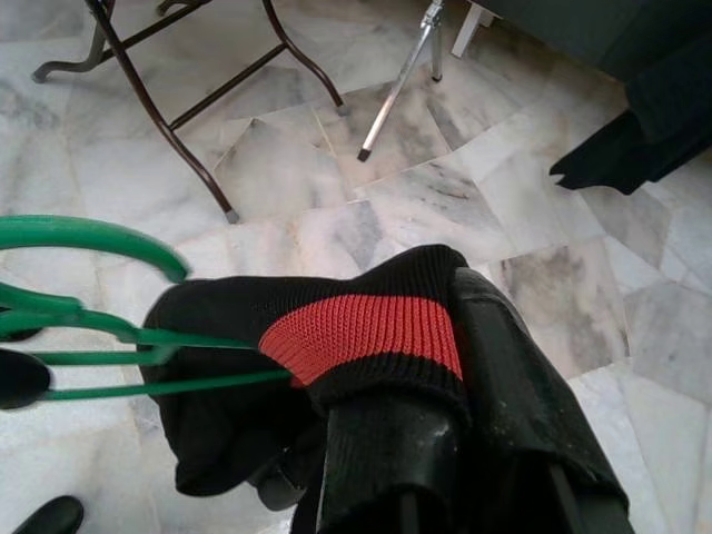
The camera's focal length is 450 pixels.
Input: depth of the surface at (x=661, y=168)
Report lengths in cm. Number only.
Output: 94.2
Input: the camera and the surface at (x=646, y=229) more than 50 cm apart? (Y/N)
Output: Y
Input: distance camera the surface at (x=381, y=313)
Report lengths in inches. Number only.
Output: 2.6
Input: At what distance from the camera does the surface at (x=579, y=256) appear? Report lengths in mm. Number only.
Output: 1073
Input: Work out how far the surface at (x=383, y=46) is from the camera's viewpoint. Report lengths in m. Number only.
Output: 1.313
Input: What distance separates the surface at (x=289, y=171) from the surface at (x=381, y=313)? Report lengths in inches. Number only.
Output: 39.9
